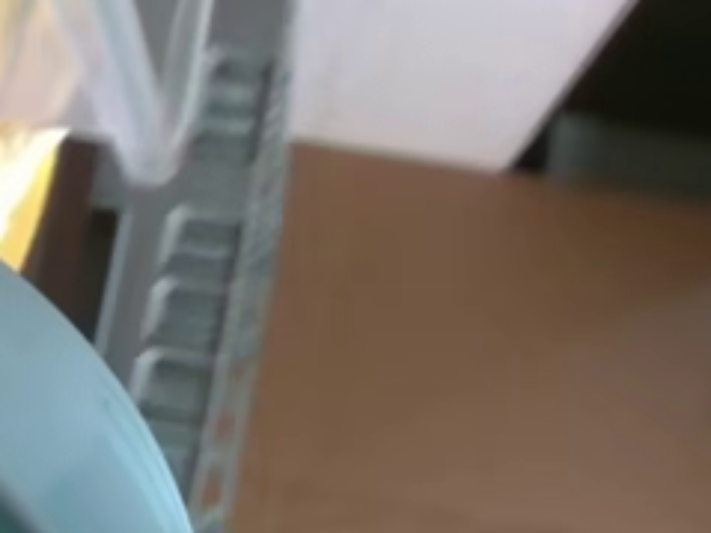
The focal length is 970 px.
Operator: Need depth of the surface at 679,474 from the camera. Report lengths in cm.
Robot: ~118.5 centimetres
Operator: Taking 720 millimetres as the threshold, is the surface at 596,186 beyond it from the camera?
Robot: yes
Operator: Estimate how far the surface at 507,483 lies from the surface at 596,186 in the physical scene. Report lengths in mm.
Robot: ~382 millimetres
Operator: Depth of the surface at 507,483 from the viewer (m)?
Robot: ~1.153 metres
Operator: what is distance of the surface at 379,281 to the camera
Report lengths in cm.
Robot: ~118.7 centimetres
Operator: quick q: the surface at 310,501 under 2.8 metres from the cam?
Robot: yes
